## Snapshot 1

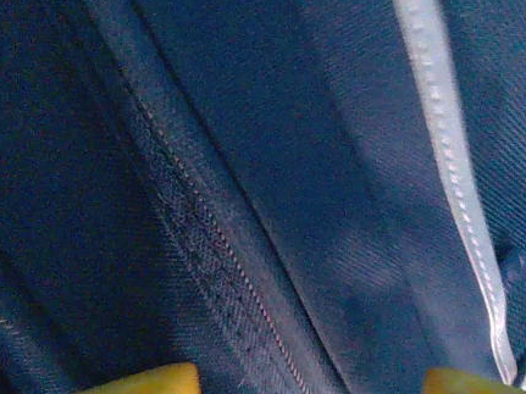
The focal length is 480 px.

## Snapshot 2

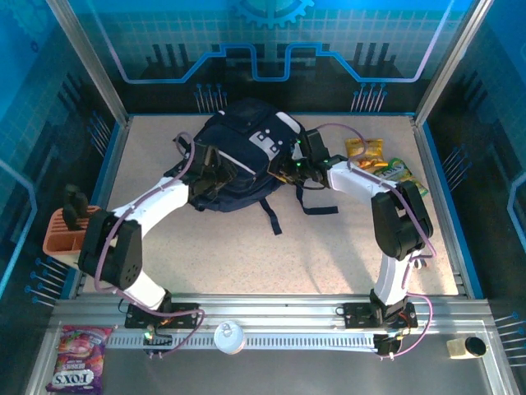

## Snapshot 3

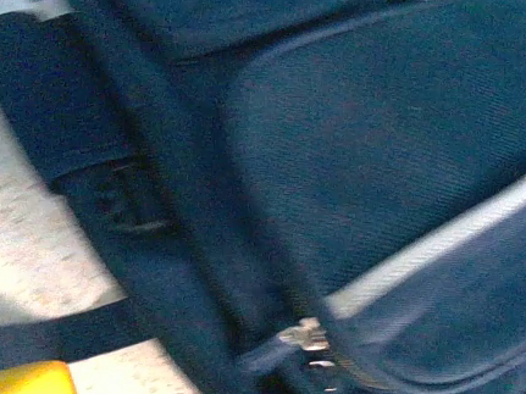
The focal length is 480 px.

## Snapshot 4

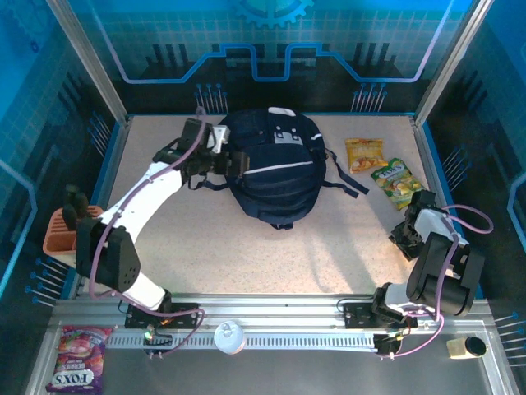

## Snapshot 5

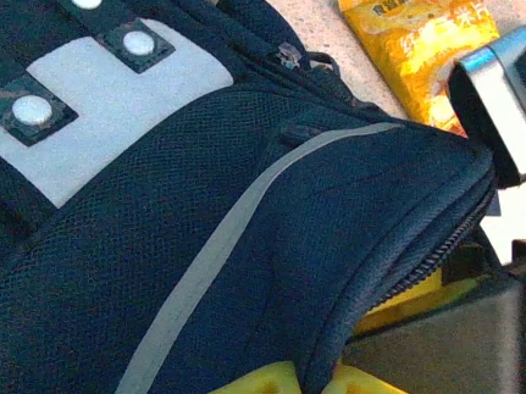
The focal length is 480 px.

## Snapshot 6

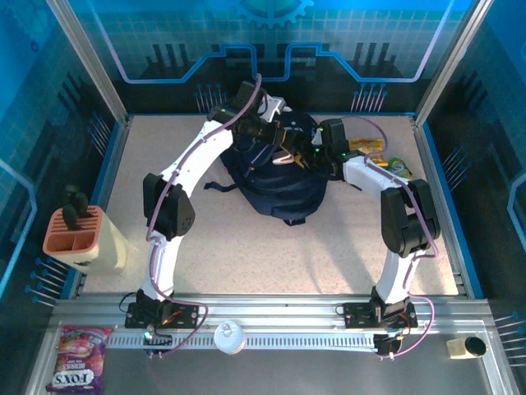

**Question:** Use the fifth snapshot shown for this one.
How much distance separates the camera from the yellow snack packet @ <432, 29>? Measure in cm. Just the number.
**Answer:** 37.3

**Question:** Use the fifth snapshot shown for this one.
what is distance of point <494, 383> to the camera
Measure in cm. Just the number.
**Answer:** 8.4

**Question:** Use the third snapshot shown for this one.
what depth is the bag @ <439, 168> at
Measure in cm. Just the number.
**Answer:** 20.1

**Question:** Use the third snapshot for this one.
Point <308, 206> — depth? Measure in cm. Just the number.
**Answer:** 17.7

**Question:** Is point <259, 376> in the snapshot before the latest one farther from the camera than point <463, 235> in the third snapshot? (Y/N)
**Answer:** N

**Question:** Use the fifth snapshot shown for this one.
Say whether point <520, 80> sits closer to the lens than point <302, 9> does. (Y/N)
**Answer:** Y

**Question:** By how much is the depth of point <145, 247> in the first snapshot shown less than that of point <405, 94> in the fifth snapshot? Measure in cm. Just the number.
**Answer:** 28.7

